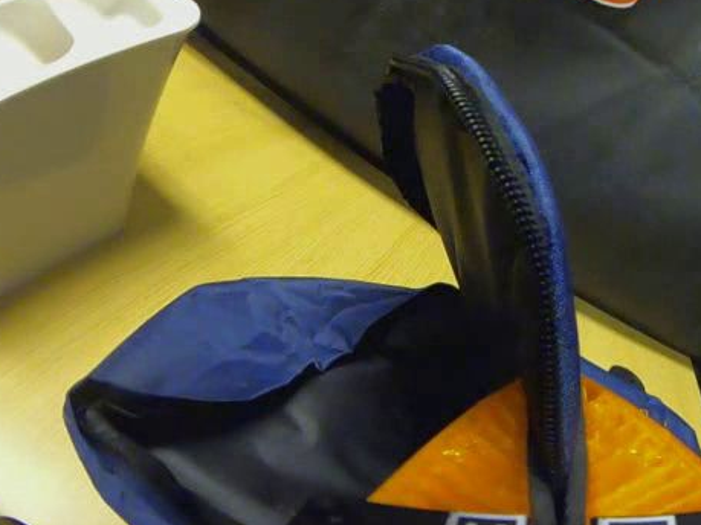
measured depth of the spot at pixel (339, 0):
47 centimeters
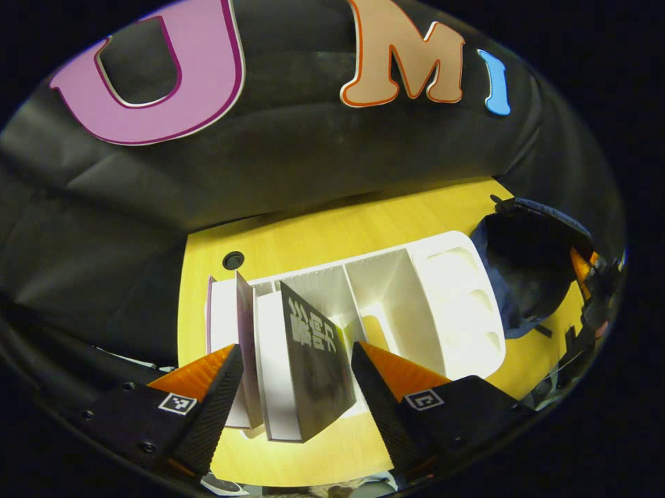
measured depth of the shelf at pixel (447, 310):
24 centimeters
